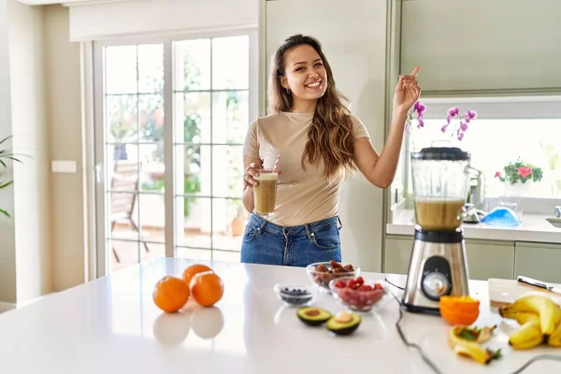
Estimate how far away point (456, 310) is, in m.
1.082
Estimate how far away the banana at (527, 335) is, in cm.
98.6
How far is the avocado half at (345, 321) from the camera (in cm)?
103.9
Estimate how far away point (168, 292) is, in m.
1.161
